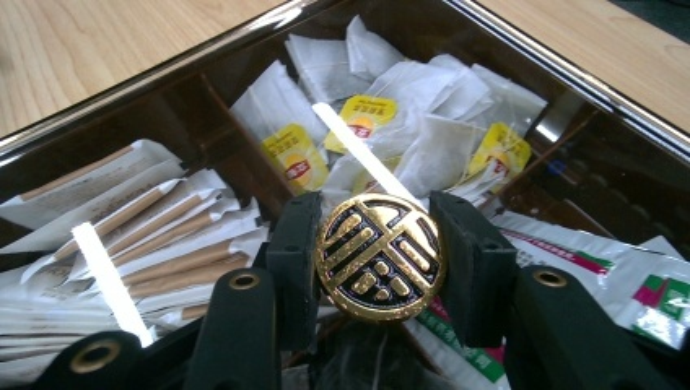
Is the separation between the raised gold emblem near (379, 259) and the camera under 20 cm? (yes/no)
Yes.
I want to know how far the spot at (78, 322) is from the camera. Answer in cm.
Approximately 11.5 cm.
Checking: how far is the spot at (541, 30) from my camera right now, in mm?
Approximately 262 mm.
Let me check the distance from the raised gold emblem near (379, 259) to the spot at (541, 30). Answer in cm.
Approximately 26.7 cm.
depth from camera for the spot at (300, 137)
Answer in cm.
Approximately 16.2 cm.
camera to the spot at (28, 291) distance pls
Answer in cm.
Approximately 12.9 cm.
